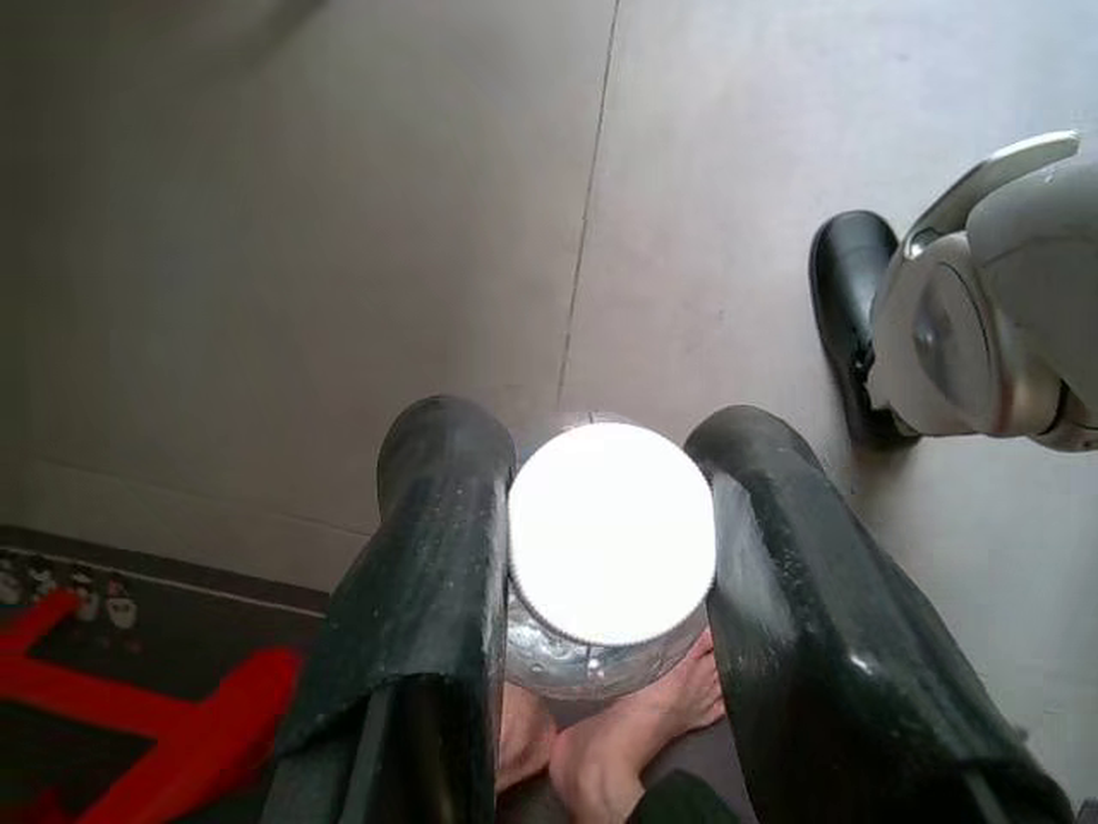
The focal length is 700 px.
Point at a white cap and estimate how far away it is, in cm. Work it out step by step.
Pixel: (611, 505)
Endpoints: (612, 423), (612, 644)
Apparent size = 644 - 423 = 221 px
True size ≈ 2.8 cm
Depth = focal length * true size / apparent size = 700 * 2.8 / 221 = 8.9 cm
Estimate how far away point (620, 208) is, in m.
0.625
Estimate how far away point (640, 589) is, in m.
0.082
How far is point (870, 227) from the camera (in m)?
0.549
